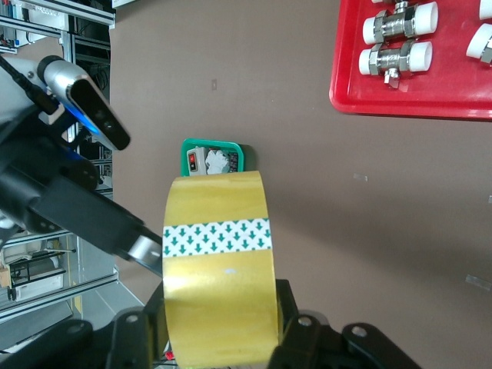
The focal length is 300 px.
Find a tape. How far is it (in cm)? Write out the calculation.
Position in the image: (219, 276)
Endpoints: (163, 275), (273, 266)
Span in pixels = √((273 - 163)² + (275 - 266)²) = 110 px
Real span ≈ 5.0 cm
Distance from the camera = focal length · real span / span in pixels = 300 · 5.0 / 110 = 13.6 cm
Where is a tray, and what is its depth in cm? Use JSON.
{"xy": [455, 88], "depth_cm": 44.6}
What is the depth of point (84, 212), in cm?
25.0
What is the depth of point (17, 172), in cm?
23.8
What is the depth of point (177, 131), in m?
0.97
